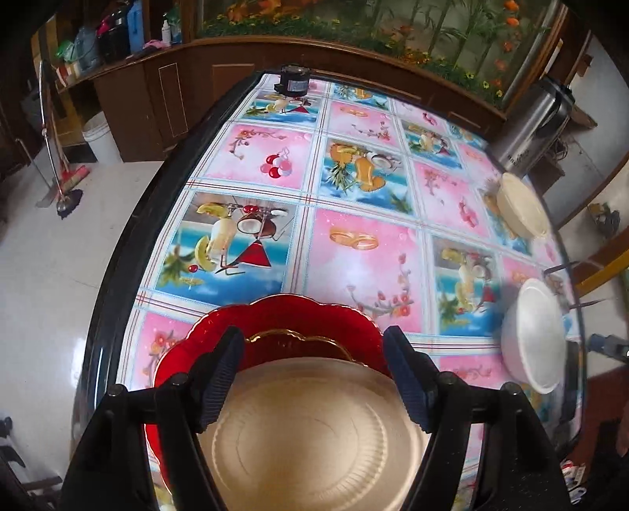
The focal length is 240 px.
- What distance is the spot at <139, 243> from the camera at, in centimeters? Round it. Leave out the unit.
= 21
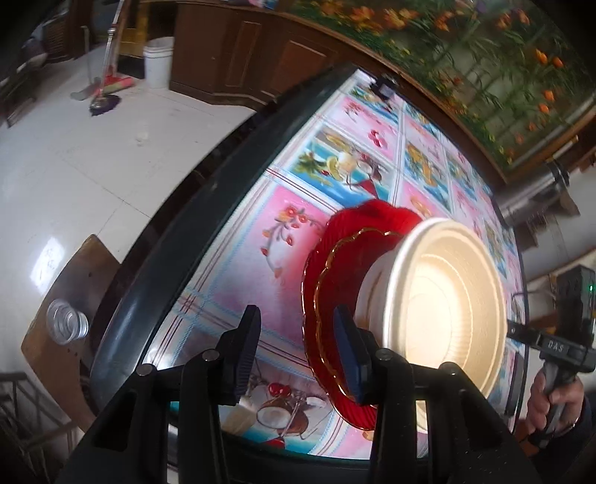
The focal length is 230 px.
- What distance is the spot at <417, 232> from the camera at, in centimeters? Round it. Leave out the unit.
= 12
